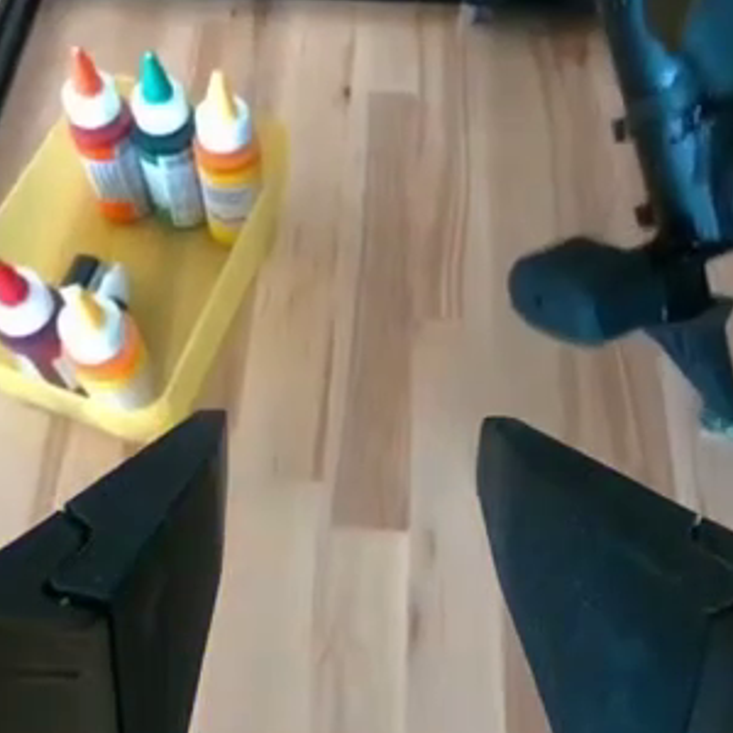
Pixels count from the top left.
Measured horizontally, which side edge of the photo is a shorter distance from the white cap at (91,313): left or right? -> left
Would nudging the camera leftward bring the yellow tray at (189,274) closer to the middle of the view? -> yes
